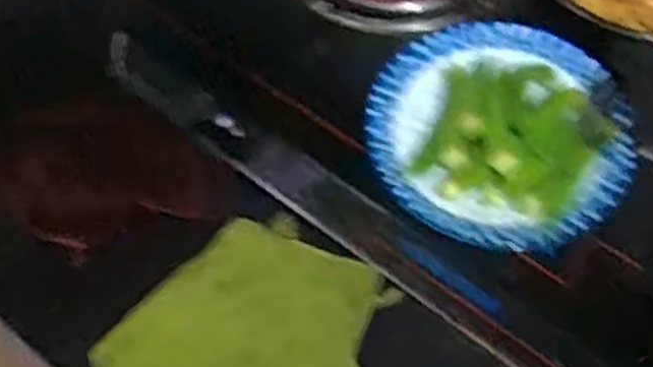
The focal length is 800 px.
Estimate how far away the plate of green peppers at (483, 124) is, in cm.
53.7
